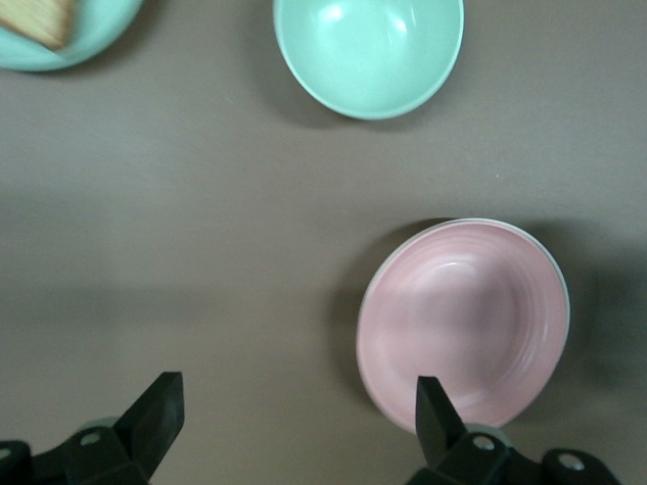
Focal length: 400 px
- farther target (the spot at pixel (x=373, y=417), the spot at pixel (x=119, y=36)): The spot at pixel (x=373, y=417).
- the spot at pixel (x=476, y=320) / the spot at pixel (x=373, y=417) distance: 13.7 cm.
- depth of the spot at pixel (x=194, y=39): 31.8 cm.
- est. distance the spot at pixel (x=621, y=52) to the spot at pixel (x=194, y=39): 37.1 cm.
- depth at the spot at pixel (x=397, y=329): 35.6 cm.
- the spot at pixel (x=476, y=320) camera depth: 36.3 cm.
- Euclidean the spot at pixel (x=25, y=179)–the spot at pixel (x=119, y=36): 13.9 cm.
